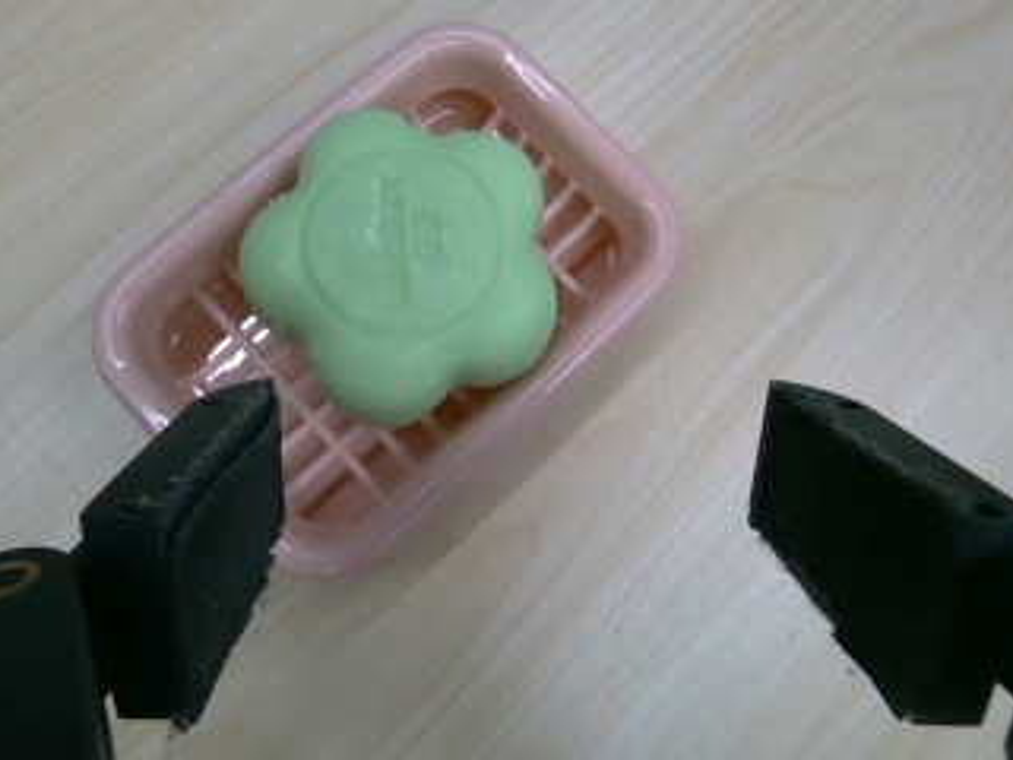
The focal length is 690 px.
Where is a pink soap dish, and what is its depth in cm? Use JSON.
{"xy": [185, 343], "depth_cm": 16.3}
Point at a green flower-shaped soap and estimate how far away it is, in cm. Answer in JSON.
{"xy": [397, 277], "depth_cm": 13.2}
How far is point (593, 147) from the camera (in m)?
0.164
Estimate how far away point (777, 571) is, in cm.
17.8
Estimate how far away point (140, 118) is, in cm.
19.0
